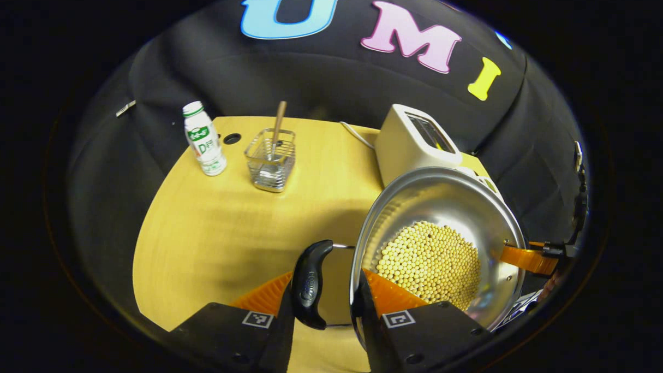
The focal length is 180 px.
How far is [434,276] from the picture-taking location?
6.00 inches

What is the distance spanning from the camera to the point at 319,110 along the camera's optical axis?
0.543 meters

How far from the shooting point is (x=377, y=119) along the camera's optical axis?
574mm

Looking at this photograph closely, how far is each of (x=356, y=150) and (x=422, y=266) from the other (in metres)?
0.375

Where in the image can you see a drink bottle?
(202,138)

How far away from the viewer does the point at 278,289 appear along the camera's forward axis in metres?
0.092

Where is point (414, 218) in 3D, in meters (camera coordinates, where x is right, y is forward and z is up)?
(0.106, 0.201, -0.045)

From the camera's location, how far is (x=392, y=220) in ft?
0.605

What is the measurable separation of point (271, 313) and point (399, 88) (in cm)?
67.1

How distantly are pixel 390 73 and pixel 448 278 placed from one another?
614mm

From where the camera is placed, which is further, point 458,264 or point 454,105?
point 454,105

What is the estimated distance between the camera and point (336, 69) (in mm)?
414

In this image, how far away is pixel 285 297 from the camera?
3.24 inches

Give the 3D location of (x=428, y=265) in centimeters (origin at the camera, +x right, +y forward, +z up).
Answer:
(11.5, 16.3, -10.4)

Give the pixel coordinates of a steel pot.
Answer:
(422,203)

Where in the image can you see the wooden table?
(219, 233)

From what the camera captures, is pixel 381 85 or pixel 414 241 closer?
pixel 414 241

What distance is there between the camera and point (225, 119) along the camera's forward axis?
0.488 meters

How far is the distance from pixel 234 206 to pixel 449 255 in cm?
38.0

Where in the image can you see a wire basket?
(269,159)

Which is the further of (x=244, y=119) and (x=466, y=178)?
(x=244, y=119)
